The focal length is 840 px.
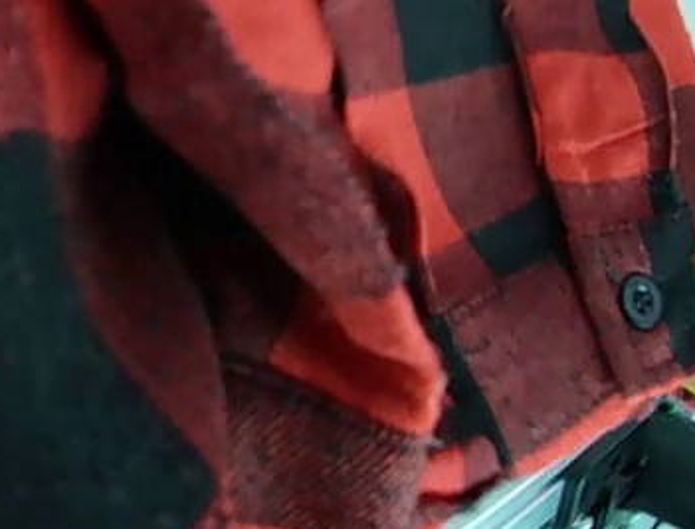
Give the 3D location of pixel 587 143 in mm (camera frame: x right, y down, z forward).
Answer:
(64, -31, 210)

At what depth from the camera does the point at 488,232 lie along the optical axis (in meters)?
0.203

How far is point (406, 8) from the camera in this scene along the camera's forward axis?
182mm

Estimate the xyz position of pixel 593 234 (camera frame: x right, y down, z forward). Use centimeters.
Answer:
(6.4, -0.8, 20.7)

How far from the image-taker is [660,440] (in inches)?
17.38

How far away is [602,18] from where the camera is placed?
22.0cm

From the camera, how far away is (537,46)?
8.31 inches

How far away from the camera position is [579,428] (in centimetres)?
19.9

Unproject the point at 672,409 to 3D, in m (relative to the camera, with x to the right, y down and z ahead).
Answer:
(0.199, 0.083, 0.464)

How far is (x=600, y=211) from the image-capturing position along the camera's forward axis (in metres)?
0.208

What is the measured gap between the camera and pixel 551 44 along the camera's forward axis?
212 millimetres

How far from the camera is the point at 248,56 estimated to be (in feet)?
0.510

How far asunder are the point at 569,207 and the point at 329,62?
0.077 meters
